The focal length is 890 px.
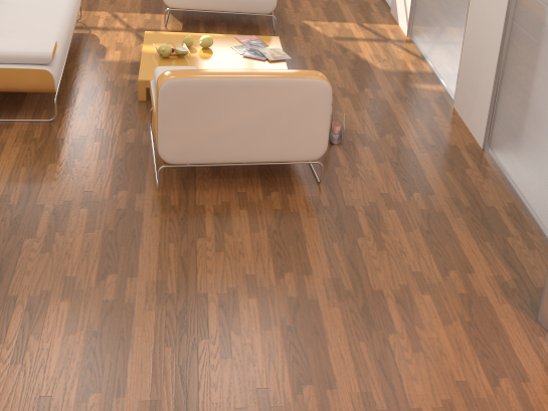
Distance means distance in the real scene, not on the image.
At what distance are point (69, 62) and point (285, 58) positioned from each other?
1523 millimetres

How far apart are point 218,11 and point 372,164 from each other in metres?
2.57

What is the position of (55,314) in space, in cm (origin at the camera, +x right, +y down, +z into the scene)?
(-91, 45, 387)

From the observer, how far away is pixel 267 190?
16.2 feet

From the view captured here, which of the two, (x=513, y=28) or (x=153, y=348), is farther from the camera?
(x=513, y=28)

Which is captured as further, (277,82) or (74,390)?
(277,82)

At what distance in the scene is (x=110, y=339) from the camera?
3.74 m

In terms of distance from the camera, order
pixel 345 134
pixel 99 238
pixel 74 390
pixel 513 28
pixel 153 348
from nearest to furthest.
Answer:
pixel 74 390
pixel 153 348
pixel 99 238
pixel 513 28
pixel 345 134

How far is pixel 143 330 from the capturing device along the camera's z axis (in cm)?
380

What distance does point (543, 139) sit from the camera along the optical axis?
15.2ft

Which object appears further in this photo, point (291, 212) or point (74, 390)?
point (291, 212)

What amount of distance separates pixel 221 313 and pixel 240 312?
0.08m

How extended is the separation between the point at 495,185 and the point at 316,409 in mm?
2247

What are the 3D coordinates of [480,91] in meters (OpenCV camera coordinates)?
(1.32, -0.73, 5.61)

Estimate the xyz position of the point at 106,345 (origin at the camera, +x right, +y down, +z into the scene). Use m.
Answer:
(-0.67, 0.56, 3.70)

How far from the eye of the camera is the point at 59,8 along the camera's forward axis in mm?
6377

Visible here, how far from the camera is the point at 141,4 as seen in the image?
25.6 ft

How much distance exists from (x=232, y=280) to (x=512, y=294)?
1309 millimetres

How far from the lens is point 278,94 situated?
4.67 m

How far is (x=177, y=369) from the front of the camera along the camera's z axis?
3.59m

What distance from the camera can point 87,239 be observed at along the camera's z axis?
440cm

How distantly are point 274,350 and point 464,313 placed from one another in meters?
0.91

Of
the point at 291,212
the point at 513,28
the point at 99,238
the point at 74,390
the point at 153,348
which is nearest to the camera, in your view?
the point at 74,390
